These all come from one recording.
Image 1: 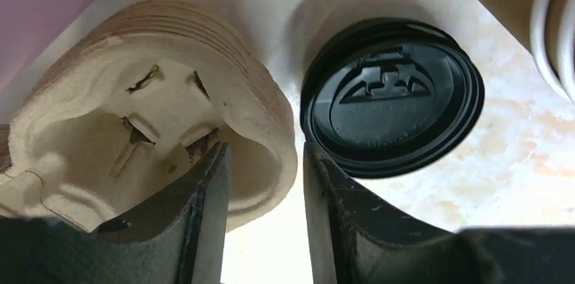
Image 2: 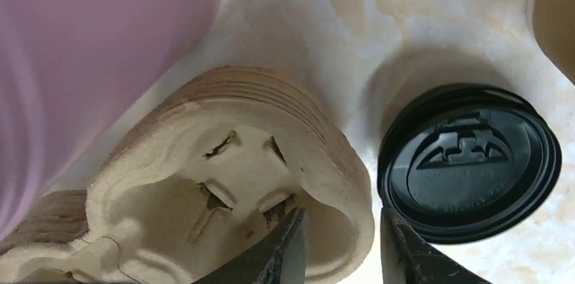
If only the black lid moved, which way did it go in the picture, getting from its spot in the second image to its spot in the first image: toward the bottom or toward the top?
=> toward the top
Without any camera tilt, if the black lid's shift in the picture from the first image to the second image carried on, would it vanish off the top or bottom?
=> bottom
